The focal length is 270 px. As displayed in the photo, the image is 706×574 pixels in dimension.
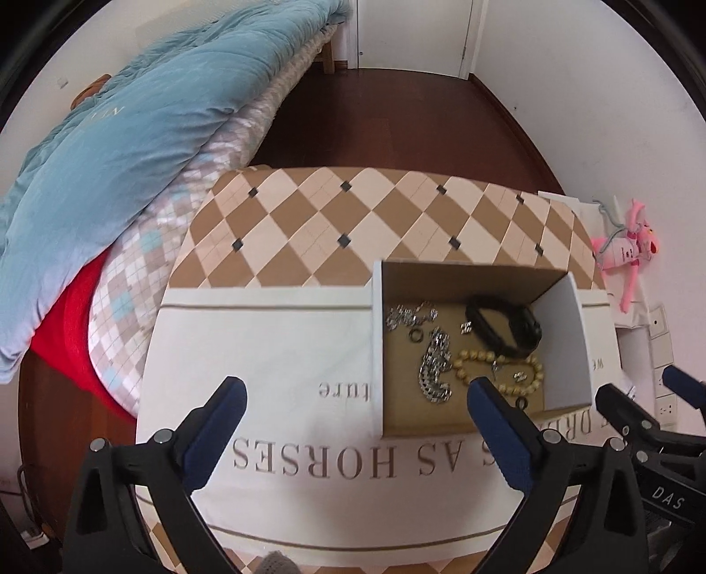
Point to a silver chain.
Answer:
(434, 371)

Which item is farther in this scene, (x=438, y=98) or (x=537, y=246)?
(x=438, y=98)

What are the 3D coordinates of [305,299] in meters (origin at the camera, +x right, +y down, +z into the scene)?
(-0.047, -0.001, 0.256)

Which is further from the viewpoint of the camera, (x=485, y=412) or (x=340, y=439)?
(x=340, y=439)

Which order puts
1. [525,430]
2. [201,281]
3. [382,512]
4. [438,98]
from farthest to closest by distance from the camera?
[438,98] > [201,281] > [382,512] > [525,430]

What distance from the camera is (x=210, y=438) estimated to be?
0.074 metres

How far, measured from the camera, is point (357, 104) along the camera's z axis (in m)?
1.209

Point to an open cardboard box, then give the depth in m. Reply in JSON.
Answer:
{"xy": [377, 344], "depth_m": 0.165}

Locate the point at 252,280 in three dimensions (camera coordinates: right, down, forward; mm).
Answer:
(-104, -20, 265)

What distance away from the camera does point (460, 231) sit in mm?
287

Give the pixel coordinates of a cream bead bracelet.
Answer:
[498, 375]

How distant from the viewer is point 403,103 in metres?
1.226

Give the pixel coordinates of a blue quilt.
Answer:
(133, 132)

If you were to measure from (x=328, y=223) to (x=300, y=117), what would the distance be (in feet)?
4.088

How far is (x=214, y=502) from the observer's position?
0.572ft

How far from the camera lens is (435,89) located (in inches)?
52.80

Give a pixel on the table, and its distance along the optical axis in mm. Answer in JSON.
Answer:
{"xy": [287, 344], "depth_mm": 238}

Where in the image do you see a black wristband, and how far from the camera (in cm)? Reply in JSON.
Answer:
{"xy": [503, 326], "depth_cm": 24.0}

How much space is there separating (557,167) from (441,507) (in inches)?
51.76

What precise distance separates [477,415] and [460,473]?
143mm

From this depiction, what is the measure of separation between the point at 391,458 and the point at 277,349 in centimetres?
13.9

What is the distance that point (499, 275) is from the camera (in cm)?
20.0

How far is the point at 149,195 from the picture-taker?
0.268 meters
